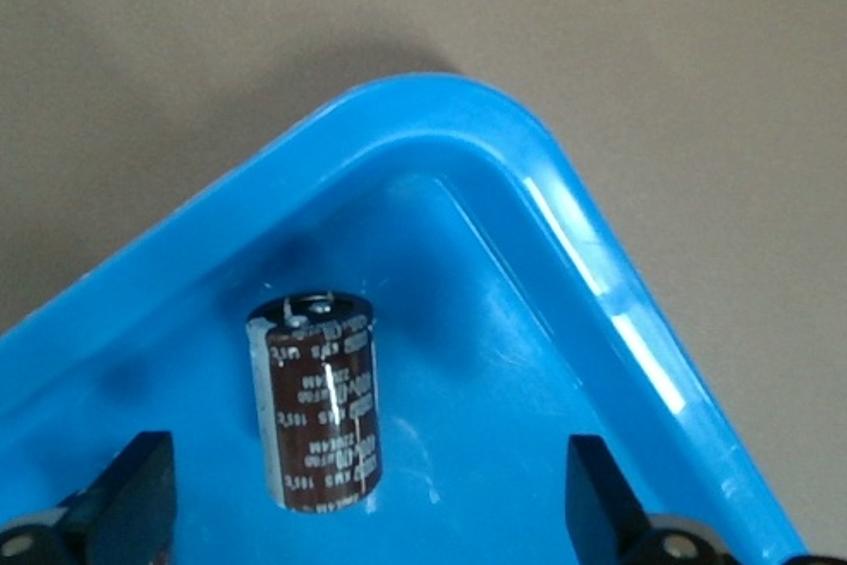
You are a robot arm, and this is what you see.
Question: What's the range from the camera to the electrolytic capacitor?
Answer: 0.151 m

Question: narrower than 0.06 m, the electrolytic capacitor? (Y/N)
Answer: Y

Question: The electrolytic capacitor length?
Answer: 0.052 m

